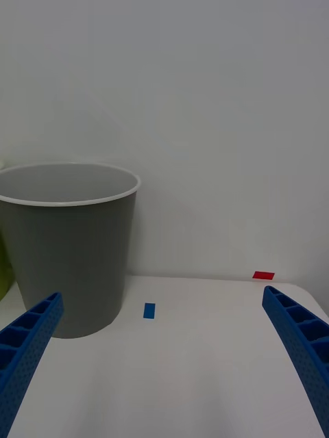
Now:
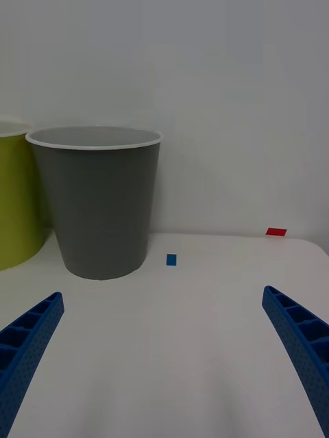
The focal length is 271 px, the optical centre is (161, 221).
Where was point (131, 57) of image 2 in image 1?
[110, 94]
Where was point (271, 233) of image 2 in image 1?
[258, 276]
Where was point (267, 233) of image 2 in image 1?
[254, 277]
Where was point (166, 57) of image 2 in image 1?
[148, 96]
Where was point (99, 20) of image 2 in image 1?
[76, 55]
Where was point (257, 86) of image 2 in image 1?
[243, 128]
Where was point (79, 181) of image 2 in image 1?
[42, 236]
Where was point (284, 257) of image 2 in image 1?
hidden
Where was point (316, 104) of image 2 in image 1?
[304, 148]
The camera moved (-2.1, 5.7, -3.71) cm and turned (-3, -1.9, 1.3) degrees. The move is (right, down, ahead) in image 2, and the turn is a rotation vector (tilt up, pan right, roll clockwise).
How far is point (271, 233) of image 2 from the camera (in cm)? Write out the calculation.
Same point in image 1: (258, 276)
Lens distortion: small
With the camera's turn undone = (258, 276) rotated by (3, 1.9, -1.3) degrees = (268, 260)
Parallax in y = 260 - 233 = 27 px
Pixels from centre = 260 - 221 = 39 px
Depth = (focal length * move down - pixels from centre * move ahead) / parallax = (271 * 5.7 - 39 * (-3.71)) / 27 = (1544.7 - (-144.69)) / 27 = 1689.39 / 27 = 62.6 cm
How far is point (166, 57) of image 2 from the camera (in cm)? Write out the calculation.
Same point in image 1: (148, 96)
Lens distortion: small
With the camera's turn undone = (148, 96) rotated by (3, 1.9, -1.3) degrees = (154, 79)
Parallax in y = 79 - 57 = 22 px
Pixels from centre = 79 - 221 = -142 px
Depth = (focal length * move down - pixels from centre * move ahead) / parallax = (271 * 5.7 - (-142) * (-3.71)) / 22 = (1544.7 - 526.82) / 22 = 1017.88 / 22 = 46.3 cm
